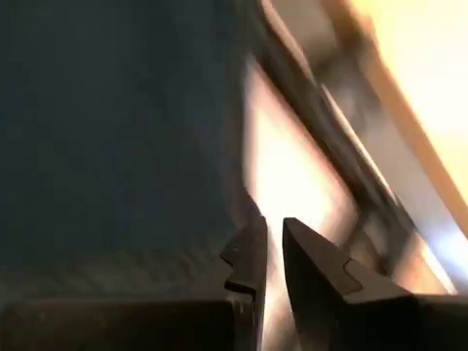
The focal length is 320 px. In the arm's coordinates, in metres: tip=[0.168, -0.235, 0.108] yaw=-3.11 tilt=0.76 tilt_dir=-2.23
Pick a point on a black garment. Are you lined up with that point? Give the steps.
Black garment: at (90, 203)
Going straight down, the gripper lands at: (169, 235)
Gap right in the picture ≈ -0.048 m
Gap up in the picture ≈ 0.017 m
Picture right, in the arm's axes = (cos(yaw), sin(yaw)) = (cos(-3.11), sin(-3.11)) = (-1.000, -0.032)
Picture up, in the arm's axes = (-sin(yaw), cos(yaw)) = (0.032, -1.000)
Move = gap right · picture right + gap up · picture up = -0.048 · (-1.000, -0.032) + 0.017 · (0.032, -1.000) = (0.049, -0.015) m
New position = tip + move = (0.168, -0.235) + (0.049, -0.015) = (0.217, -0.250) m
Length of the move = √(0.049² + (-0.015)²) = 0.051 m
Lined up (within 0.02 m)? 0.051 ≥ 0.02, so no
